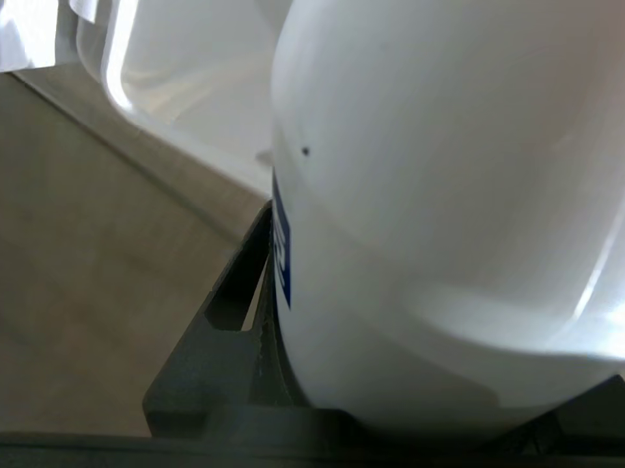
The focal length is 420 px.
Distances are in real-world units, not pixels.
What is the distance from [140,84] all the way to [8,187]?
0.75 m

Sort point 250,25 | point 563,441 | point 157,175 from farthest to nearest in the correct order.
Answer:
point 157,175
point 250,25
point 563,441

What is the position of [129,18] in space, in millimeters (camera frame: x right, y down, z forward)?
(-100, -118, 233)

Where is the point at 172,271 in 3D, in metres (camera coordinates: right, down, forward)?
(-0.270, 0.072, 0.822)

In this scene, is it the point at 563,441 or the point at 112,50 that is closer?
the point at 563,441

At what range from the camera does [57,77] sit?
676 mm

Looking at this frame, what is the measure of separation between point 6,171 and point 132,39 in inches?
28.80

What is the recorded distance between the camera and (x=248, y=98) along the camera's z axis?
0.796 feet

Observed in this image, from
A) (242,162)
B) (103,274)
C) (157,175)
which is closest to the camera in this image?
(242,162)

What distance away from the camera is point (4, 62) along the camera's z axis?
0.24m

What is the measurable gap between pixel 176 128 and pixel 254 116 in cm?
5.6

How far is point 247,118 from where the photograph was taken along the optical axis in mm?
251

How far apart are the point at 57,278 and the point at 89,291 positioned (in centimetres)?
7.9

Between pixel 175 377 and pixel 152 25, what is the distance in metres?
0.22

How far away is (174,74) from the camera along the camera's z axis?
0.810 ft

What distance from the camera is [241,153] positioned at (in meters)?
0.27

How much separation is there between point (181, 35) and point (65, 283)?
0.87 metres

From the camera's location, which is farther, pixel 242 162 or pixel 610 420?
pixel 242 162

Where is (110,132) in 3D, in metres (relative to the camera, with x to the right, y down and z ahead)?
(-0.321, -0.161, 0.680)

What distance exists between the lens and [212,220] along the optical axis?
710 mm

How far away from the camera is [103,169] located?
71.6 centimetres

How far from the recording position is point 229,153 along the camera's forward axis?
27.0 centimetres

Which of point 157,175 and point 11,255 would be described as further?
point 11,255
